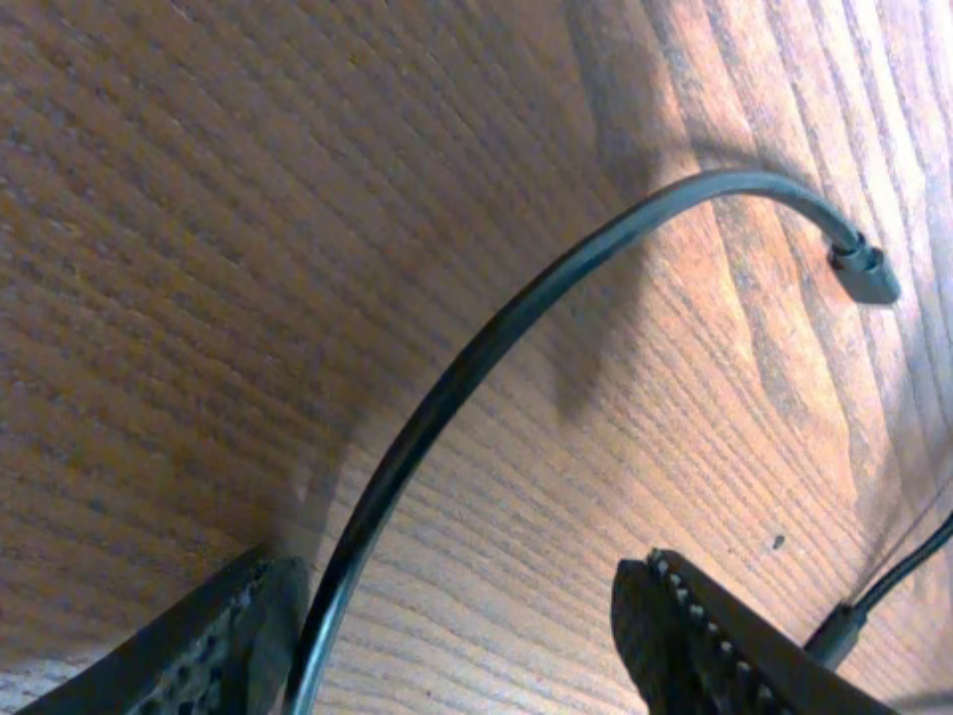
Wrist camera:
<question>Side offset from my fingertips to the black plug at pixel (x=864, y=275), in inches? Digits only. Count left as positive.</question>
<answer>-3.9</answer>
